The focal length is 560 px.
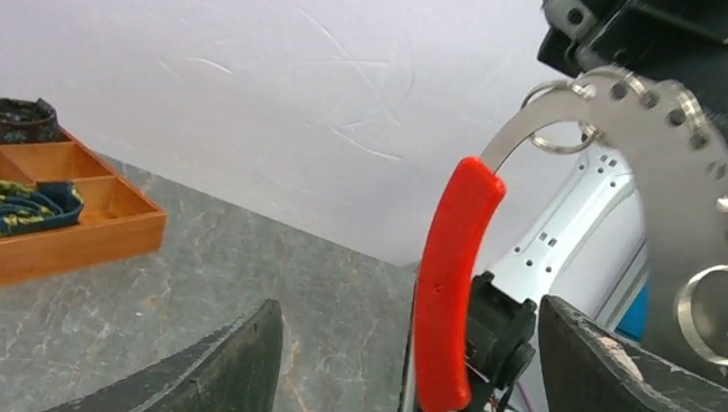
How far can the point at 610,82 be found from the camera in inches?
5.86

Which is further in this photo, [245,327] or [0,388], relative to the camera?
[0,388]

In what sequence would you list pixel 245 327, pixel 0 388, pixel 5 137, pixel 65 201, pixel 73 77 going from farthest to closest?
pixel 73 77, pixel 5 137, pixel 65 201, pixel 0 388, pixel 245 327

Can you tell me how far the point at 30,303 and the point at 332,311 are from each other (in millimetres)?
295

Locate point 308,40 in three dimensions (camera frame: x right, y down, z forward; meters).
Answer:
(-0.070, -0.212, 0.745)

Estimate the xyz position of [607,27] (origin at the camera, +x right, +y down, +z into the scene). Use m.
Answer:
(0.083, -0.061, 0.188)

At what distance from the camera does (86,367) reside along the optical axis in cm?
47.2

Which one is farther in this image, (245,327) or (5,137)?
(5,137)

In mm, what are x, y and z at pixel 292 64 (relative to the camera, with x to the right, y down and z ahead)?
(-91, -185, 759)

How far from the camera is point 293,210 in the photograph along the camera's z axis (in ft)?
2.72

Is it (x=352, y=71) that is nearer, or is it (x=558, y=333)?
(x=558, y=333)

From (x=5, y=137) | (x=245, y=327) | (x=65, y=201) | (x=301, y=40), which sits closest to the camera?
(x=245, y=327)

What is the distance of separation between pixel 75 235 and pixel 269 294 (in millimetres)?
200

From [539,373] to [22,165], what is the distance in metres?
0.65

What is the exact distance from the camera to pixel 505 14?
2.280 feet

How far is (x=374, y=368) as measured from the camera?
0.59 m

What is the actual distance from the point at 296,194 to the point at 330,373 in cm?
32.7

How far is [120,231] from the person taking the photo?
1.941 ft

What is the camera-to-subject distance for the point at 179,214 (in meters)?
0.73

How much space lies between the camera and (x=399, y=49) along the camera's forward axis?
0.73 meters

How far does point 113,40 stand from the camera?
785 millimetres

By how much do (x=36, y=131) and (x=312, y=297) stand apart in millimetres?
357

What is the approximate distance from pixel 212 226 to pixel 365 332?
0.808ft
